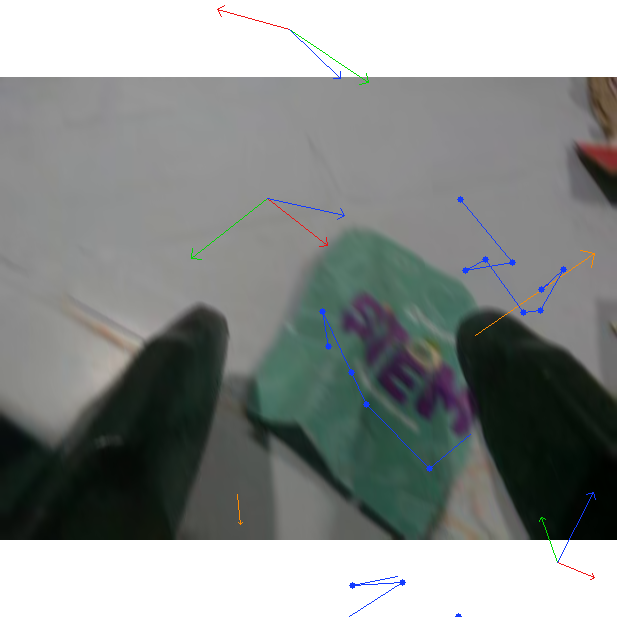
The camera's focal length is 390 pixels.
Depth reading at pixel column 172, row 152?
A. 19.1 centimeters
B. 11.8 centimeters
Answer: A
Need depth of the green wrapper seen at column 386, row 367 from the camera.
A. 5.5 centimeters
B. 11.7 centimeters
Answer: B
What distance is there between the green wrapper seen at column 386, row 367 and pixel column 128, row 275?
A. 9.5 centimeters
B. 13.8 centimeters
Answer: A
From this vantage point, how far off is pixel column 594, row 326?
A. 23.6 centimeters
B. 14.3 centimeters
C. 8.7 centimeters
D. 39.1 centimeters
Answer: B
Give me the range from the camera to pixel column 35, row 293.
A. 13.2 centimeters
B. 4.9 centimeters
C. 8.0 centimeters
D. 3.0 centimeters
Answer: A
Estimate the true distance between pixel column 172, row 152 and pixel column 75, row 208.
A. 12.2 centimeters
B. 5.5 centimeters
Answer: B
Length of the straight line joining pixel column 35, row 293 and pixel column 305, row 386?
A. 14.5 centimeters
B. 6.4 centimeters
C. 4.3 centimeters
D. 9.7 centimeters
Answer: D
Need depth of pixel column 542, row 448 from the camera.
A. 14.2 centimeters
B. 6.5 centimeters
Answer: B
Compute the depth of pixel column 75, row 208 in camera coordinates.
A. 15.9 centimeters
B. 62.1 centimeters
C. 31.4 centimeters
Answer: A
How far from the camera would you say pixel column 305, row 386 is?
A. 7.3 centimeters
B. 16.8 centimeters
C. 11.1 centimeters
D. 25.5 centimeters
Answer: C
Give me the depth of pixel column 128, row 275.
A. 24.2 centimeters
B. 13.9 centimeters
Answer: B
